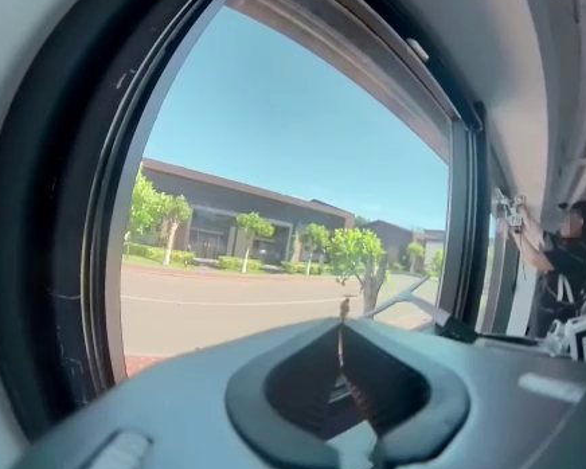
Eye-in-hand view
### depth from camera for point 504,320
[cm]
Estimated at 137.9 cm.

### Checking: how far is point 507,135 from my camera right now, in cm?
Around 53.4 cm.

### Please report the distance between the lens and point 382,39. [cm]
The camera is 35.3 cm from point 382,39.

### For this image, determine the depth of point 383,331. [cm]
I'd say 8.3 cm.

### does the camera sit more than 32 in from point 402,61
no

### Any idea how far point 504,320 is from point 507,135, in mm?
I get 2099 mm.

